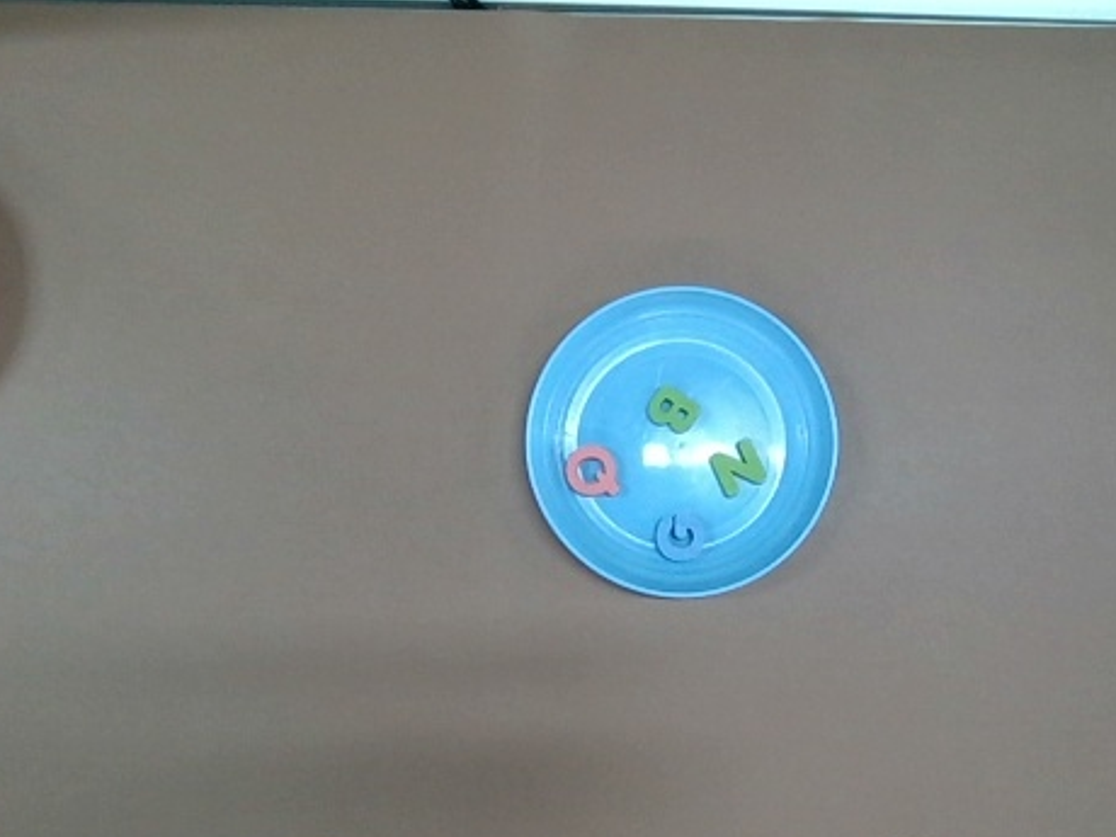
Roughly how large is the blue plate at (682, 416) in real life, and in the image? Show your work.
True span ≈ 19.8 cm
Edges: (527, 441), (838, 441)
Span in the image = 838 - 527 = 311 px
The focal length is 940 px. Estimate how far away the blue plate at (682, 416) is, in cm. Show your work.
Distance = focal length · true span / span in the image = 940 · 19.8 / 311 = 59.8 cm
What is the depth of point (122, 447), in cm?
61.4
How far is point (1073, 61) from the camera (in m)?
0.630
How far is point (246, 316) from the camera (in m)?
0.617
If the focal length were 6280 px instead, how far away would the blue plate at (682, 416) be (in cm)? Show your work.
Distance = focal length · true span / span in the image = 6280 · 19.8 / 311 = 399.8 cm
